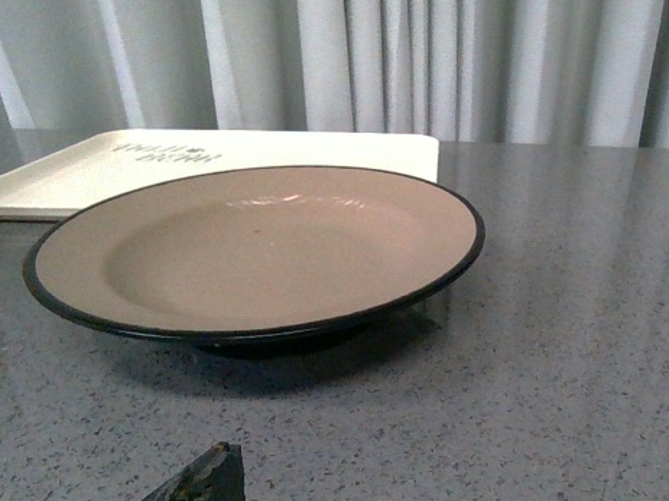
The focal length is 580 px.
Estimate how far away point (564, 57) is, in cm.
64.8
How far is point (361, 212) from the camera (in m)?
0.370
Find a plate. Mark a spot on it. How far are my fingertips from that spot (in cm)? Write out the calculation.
Where the fingertips would meet: at (464, 460), depth ≈ 10.0 cm
Plate: at (262, 244), depth ≈ 35.4 cm
Ahead = object depth - fingertip depth = 35.4 - 10.0 = 25.4 cm
Right of the fingertips ≈ -10.5 cm
Down from the fingertips ≈ -7.6 cm
Total distance = √(ahead² + right² + down²) = √(25.4² + (-10.5)² + (-7.6)²) = 28.5 cm
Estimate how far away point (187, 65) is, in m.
0.696
